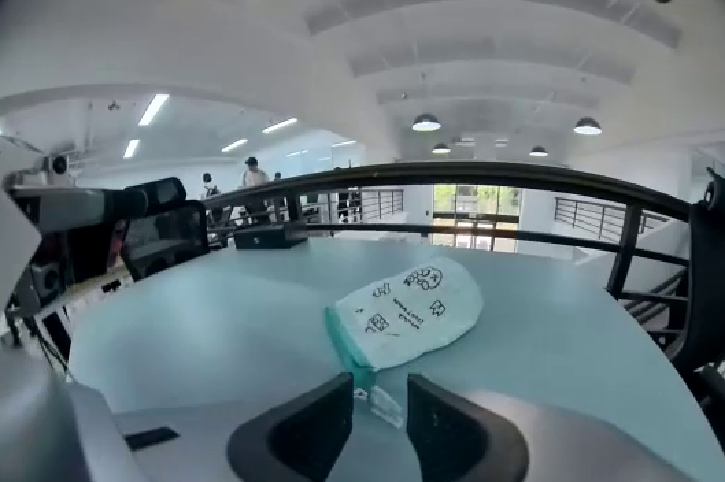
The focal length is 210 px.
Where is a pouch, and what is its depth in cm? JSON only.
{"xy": [404, 311], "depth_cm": 24.6}
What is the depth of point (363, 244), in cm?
69.3
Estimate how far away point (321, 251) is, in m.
0.630
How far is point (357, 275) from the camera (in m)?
0.451
